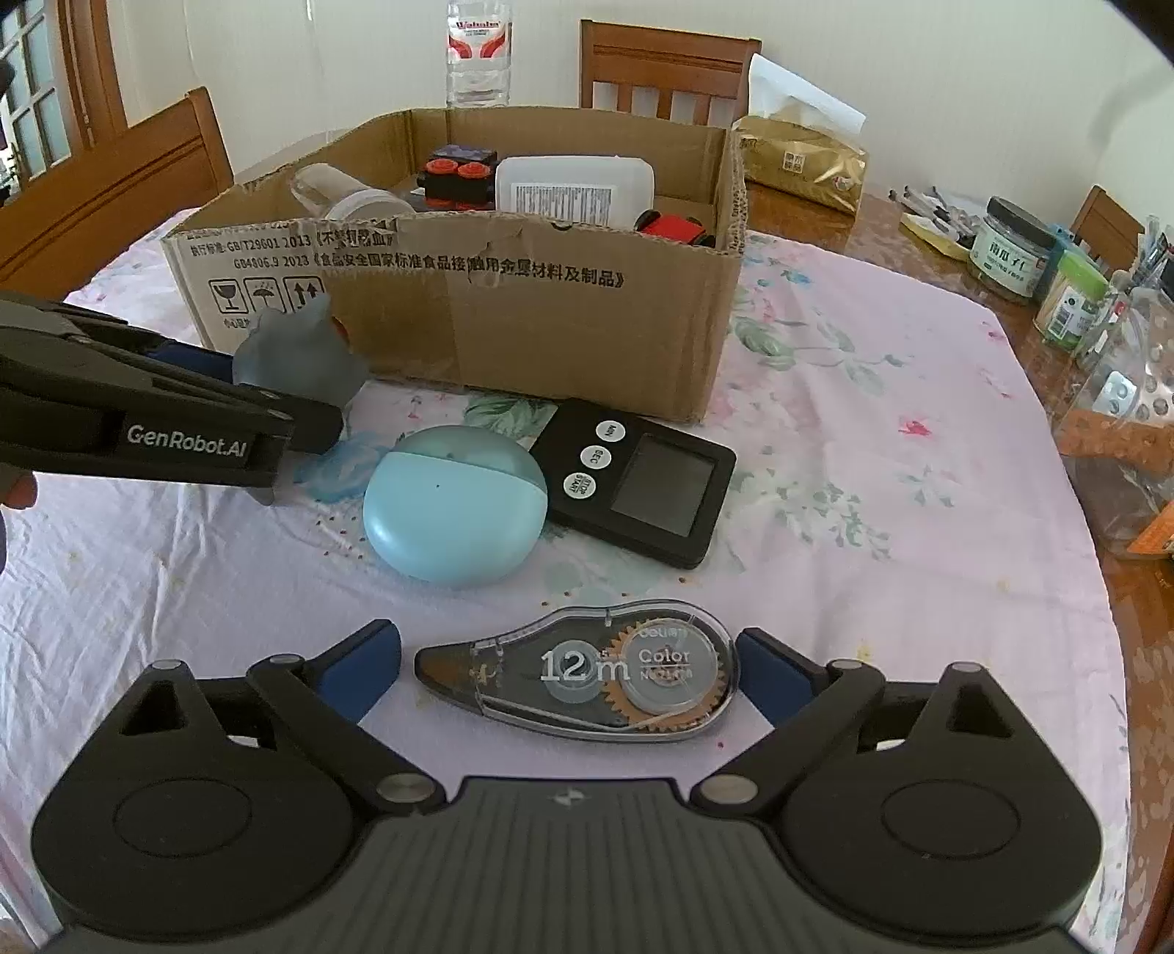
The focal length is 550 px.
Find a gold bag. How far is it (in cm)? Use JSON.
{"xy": [789, 157], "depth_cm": 38.7}
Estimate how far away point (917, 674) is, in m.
0.14
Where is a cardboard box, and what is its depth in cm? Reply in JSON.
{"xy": [483, 299], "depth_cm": 18.0}
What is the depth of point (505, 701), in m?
0.13
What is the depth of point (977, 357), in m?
0.26
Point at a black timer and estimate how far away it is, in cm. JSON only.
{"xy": [642, 485], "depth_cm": 18.1}
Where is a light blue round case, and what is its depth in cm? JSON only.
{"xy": [454, 505], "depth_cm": 15.4}
